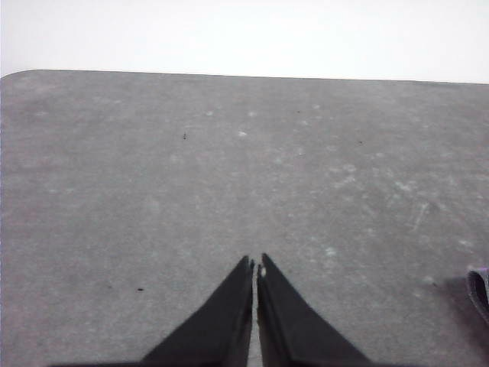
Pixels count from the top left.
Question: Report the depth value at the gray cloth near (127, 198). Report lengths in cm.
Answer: Approximately 34.2 cm.

